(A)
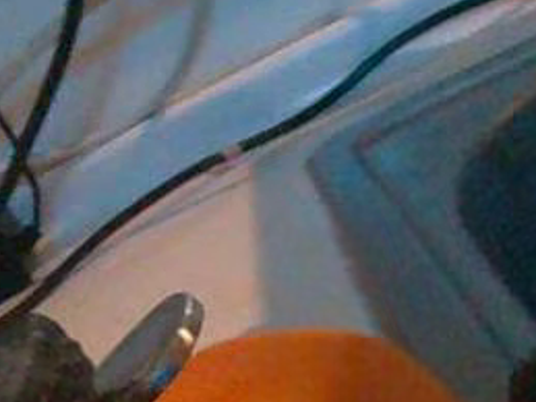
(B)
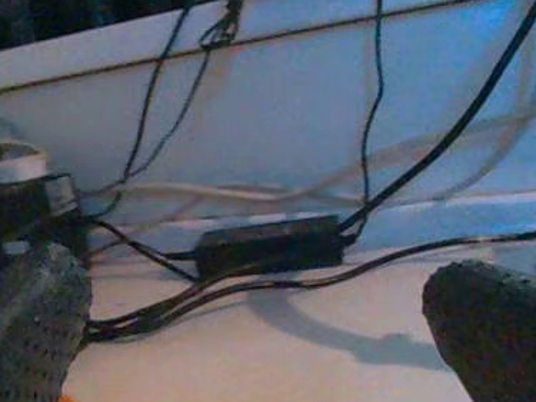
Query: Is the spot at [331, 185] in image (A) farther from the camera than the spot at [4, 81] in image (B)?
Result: no
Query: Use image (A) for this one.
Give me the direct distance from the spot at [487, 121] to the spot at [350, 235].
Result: around 7.9 cm
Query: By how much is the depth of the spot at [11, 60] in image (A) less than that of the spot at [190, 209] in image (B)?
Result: 16.2 cm
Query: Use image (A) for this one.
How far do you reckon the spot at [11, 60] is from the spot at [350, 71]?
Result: around 16.1 cm
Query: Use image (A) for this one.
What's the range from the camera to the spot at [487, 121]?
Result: around 32.3 cm
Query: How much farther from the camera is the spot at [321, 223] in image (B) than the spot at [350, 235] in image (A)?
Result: 22.8 cm
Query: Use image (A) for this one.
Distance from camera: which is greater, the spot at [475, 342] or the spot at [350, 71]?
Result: the spot at [350, 71]
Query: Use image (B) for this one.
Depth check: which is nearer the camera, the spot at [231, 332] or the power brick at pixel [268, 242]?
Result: the spot at [231, 332]
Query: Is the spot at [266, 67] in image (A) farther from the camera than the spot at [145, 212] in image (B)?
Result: no
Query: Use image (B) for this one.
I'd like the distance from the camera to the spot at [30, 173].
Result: around 53.0 cm
